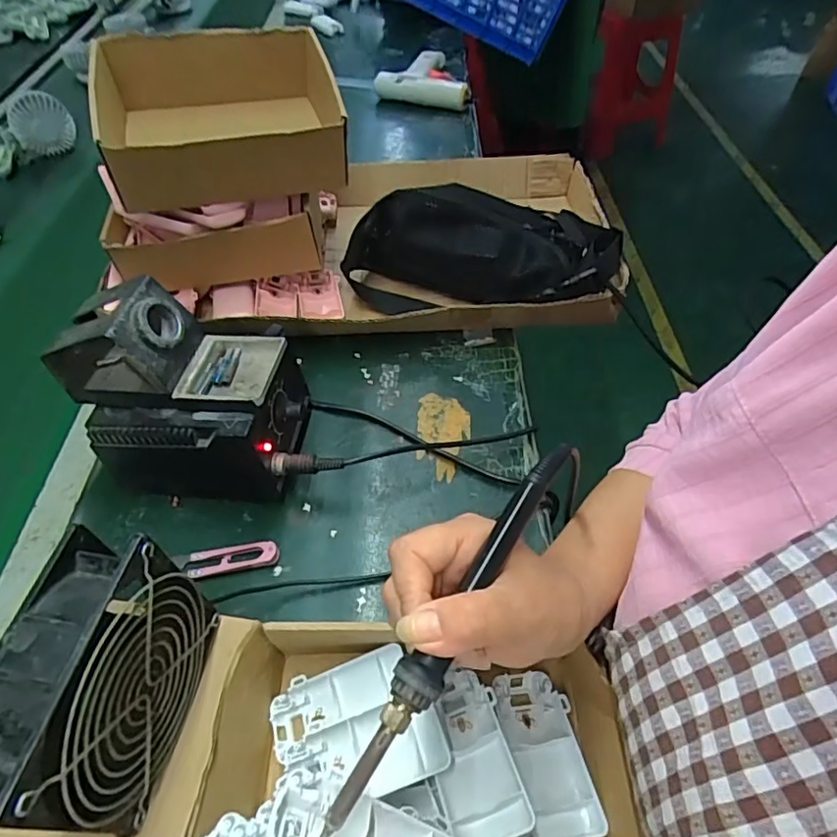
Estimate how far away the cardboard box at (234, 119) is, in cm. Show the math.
Edges: (90, 119), (346, 119)
Actual size ≈ 25.5 cm
Size in pixels = 346 - 90 = 256 px
Focal length ≈ 560 px
Depth = focal length * actual size / size in pixels = 560 * 25.5 / 256 = 55.8 cm
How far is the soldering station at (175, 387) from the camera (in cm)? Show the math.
Edges: (56, 339), (300, 449)
Actual size ≈ 21.7 cm
Size in pixels = sqrt((300 - 56)^2 + (449 - 339)^2) = 268 px
Depth = focal length * actual size / size in pixels = 560 * 21.7 / 268 = 45.3 cm
